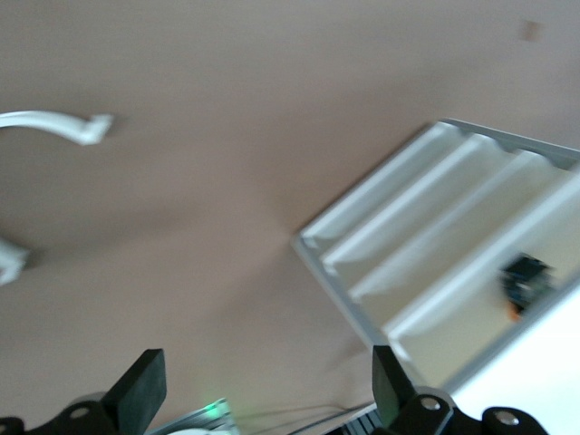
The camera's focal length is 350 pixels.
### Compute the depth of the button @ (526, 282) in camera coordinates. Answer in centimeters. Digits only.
30.9

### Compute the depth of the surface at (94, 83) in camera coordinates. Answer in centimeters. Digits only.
32.8

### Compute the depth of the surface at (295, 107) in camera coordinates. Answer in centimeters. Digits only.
41.1

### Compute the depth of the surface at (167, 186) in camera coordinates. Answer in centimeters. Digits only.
39.5

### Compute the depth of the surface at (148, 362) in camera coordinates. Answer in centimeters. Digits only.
13.5

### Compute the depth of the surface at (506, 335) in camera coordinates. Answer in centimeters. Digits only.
28.0

